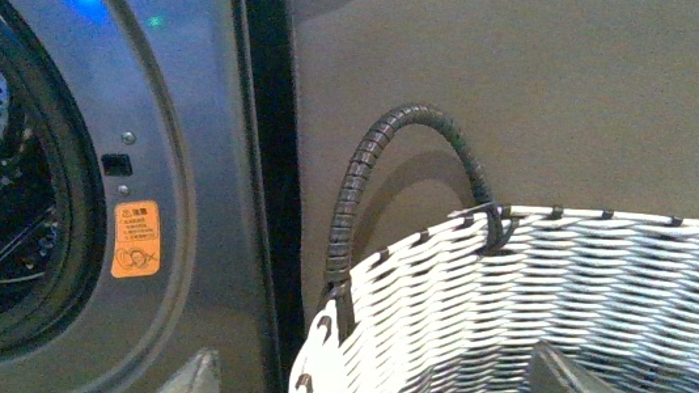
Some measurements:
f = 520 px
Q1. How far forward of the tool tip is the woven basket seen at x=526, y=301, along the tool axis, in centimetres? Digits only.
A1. 23.1

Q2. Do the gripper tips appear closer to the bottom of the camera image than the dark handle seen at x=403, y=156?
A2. yes

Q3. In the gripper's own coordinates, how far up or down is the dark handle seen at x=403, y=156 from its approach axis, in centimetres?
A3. down: 5.6

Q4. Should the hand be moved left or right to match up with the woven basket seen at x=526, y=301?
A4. right

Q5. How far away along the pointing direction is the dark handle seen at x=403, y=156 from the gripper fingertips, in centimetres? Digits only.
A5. 25.4

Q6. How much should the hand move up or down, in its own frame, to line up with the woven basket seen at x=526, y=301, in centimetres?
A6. down: 15.9

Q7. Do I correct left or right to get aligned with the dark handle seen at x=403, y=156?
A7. right

